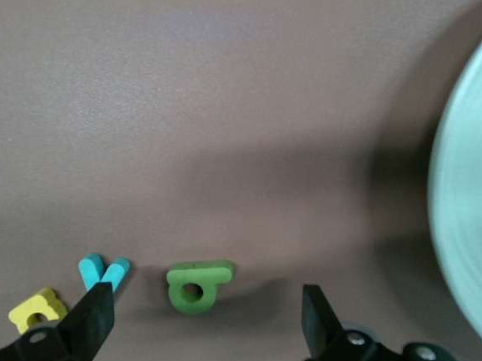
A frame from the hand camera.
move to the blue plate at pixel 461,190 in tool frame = Right by 11.4 cm, then up by 5.5 cm, then back by 1.6 cm
